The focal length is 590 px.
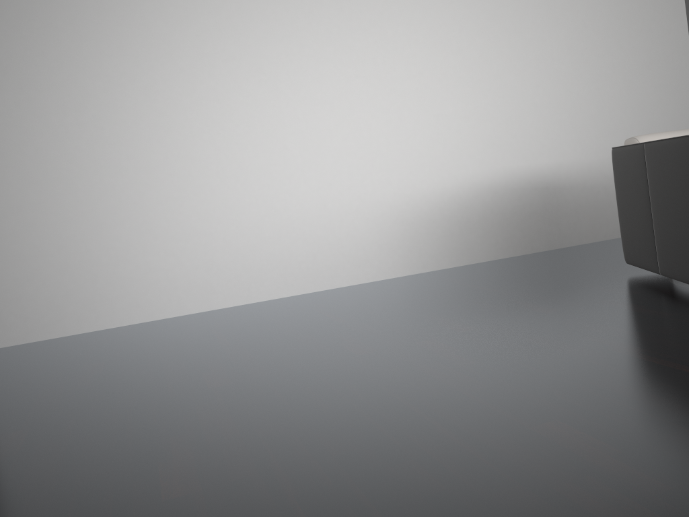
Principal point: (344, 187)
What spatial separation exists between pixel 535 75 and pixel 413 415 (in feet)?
10.8

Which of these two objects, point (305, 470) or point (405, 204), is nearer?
point (305, 470)

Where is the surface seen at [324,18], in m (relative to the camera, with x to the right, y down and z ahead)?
(-0.13, -1.07, 3.75)

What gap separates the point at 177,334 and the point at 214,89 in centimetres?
144

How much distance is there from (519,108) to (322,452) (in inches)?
131

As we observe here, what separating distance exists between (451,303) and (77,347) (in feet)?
5.96

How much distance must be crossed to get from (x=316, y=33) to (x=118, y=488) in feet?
9.60

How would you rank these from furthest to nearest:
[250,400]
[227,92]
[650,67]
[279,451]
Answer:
1. [650,67]
2. [227,92]
3. [250,400]
4. [279,451]

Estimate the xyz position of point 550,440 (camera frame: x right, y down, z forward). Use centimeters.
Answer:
(46, 56, 131)

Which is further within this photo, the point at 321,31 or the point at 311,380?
the point at 321,31

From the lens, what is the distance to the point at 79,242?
10.5 feet

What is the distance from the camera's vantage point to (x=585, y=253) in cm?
392

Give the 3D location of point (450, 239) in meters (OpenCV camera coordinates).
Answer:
(0.71, 0.35, 3.99)

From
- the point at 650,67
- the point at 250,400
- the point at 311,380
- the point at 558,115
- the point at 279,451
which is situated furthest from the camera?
the point at 650,67

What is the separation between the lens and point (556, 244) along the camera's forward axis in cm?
428

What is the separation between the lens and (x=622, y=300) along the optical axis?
251 cm

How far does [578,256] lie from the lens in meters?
3.81

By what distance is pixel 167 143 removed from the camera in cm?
339

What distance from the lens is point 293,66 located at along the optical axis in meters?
3.67

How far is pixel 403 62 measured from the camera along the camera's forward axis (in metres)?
3.92

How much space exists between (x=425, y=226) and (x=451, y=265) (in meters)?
0.33

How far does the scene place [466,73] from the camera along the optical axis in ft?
13.4
